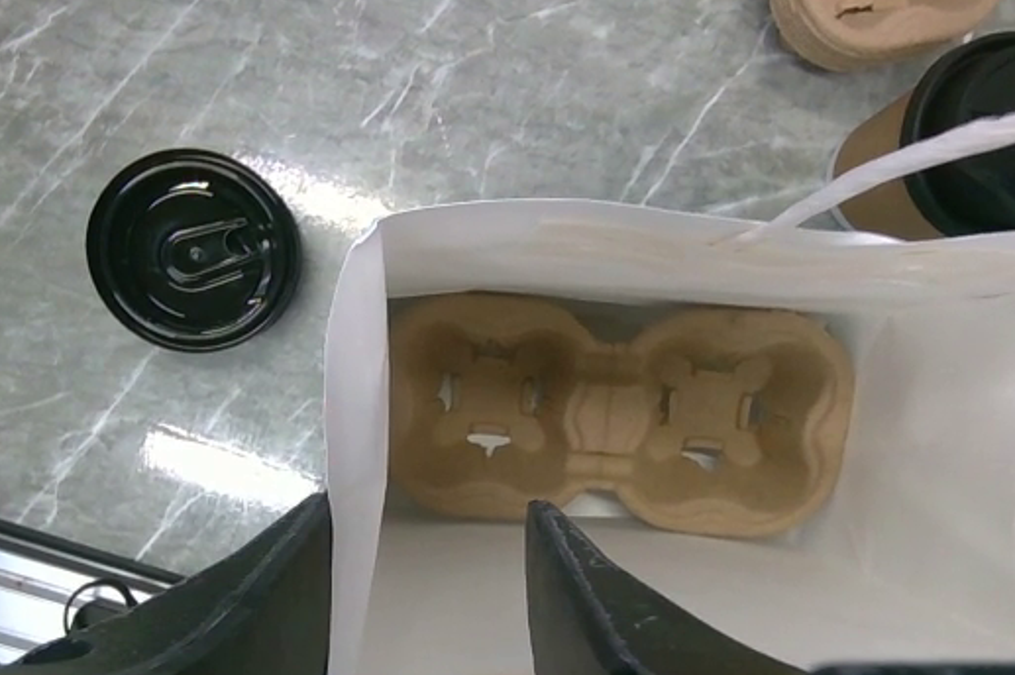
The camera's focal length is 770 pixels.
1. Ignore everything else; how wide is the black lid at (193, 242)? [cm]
approx. 8.9 centimetres
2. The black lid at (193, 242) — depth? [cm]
approx. 35.2 centimetres
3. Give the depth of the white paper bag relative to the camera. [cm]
approx. 26.6 centimetres
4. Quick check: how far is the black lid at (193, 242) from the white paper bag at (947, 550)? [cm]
approx. 33.1 centimetres
